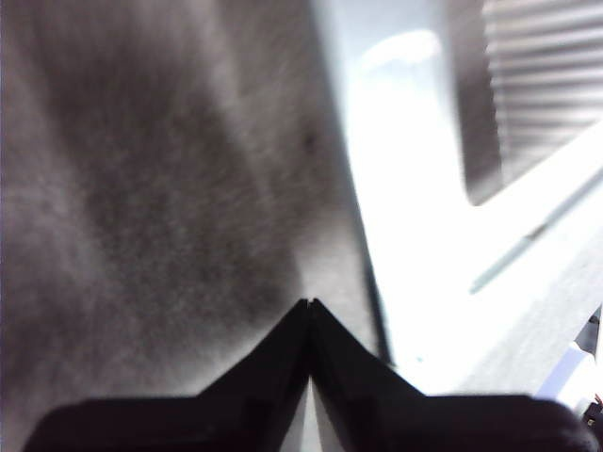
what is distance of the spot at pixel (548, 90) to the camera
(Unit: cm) 20.2 cm
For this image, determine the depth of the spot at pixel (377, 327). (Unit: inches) 6.5 in
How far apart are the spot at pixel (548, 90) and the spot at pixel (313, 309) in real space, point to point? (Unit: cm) 16.3 cm
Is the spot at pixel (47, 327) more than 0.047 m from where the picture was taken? yep
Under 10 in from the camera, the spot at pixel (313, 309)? yep
